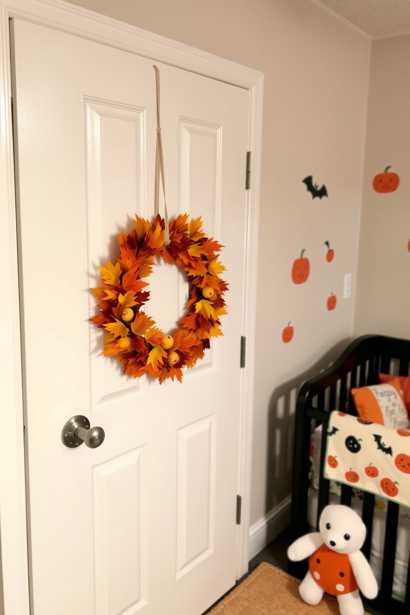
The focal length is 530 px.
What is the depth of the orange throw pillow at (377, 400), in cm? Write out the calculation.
Opposite edges: (395, 377), (408, 428)
Physical size ≈ 23.3 cm
Size in the image = √((408 - 395)² + (428 - 377)²) = 53 px
Depth = focal length × physical size / size in the image = 530 × 23.3 / 53 = 233.0 cm
